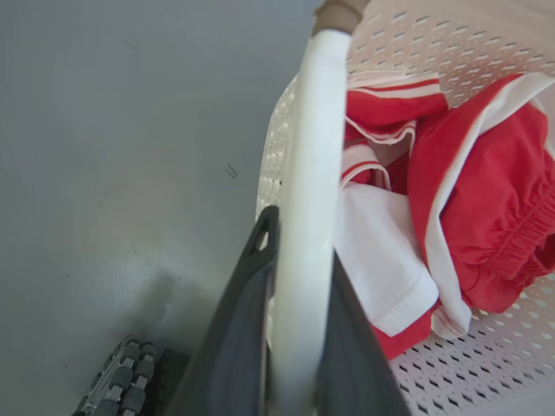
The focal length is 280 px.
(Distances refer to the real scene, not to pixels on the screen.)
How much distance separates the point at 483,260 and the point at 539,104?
86 millimetres

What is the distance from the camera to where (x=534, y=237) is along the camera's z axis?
0.15 meters

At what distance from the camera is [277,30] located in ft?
1.15

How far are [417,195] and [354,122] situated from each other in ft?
0.18

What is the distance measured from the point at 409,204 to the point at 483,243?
42 millimetres

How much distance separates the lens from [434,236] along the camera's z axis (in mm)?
146

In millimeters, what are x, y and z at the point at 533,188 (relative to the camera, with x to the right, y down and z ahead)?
(130, -10, 137)

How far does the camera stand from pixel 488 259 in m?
0.15

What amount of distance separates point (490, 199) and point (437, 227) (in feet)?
0.10

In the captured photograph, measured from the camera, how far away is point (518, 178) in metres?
0.14

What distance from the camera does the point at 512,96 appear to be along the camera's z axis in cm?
12.9

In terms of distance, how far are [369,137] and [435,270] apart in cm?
8.3

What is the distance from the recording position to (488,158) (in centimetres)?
13.7

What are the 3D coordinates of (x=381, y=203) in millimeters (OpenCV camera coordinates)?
(59, -3, 161)

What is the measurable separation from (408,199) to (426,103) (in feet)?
0.18

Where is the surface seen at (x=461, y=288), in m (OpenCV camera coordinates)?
(0.110, 0.048, 0.167)

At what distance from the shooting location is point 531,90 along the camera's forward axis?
12.7 centimetres

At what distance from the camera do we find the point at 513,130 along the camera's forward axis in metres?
0.13
